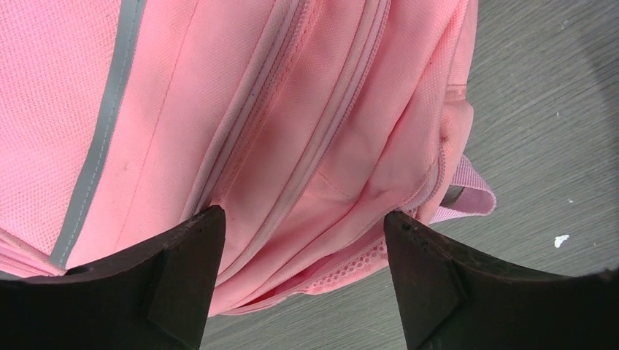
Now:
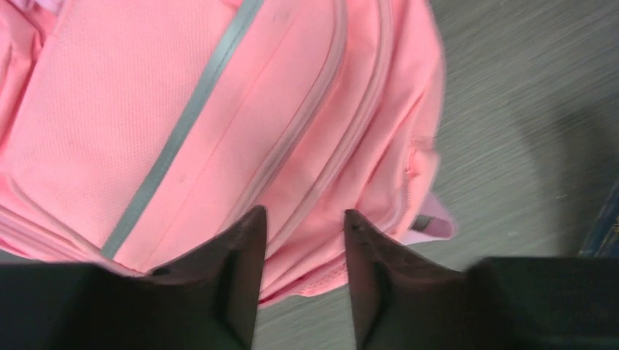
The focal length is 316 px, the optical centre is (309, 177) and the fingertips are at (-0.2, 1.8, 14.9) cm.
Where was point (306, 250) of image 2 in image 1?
[307, 239]
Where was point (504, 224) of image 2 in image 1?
[559, 190]
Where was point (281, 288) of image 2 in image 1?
[275, 287]
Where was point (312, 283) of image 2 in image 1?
[318, 279]
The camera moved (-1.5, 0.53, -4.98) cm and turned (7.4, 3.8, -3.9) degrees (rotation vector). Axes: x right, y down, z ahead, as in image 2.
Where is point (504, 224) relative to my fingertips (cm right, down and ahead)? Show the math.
Match in image 1: (559, 190)
Lens distortion: small
Without the rotation = (559, 190) rotated by (-7.4, -3.8, 3.9) degrees = (528, 246)
Shift in x = 528 - 504 = 24 px
Pixels from centre = 528 - 309 = 219 px
Depth = (focal length * move right - pixels from centre * move ahead) / shift = (316 * (-1.5) - 219 * (-4.98)) / 24 = (-474 - (-1090.62)) / 24 = 616.62 / 24 = 25.7 cm
Right of the camera: about 16.0 cm
Down from the camera: about 3.9 cm
Offset = (right, down, depth) - fingertips = (16.0, 3.9, 25.7) - (-0.2, 1.8, 14.9) = (16.2, 2.1, 10.8) cm
Would closing now pinch that exact spot? no
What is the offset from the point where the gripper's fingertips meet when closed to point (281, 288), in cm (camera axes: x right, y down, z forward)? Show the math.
Match in image 1: (275, 287)
Lens distortion: small
Without the rotation = (275, 287) rotated by (-7.4, -3.8, 3.9) degrees = (242, 333)
Shift in y = 333 - 288 = 45 px
Pixels from centre = 333 - 177 = 156 px
Depth = (focal length * move down - pixels from centre * move ahead) / shift = (316 * 0.53 - 156 * (-4.98)) / 45 = (167.48 - (-776.88)) / 45 = 944.36 / 45 = 21.0 cm
Right of the camera = (x - centre x) * depth / focal length = (281 - 309) * 21.0 / 316 = -1.9 cm
Down from the camera = (y - centre y) * depth / focal length = (288 - 177) * 21.0 / 316 = 7.4 cm
Offset = (right, down, depth) - fingertips = (-1.9, 7.4, 21.0) - (-0.2, 1.8, 14.9) = (-1.7, 5.6, 6.1) cm
Would closing now pinch that exact spot? no
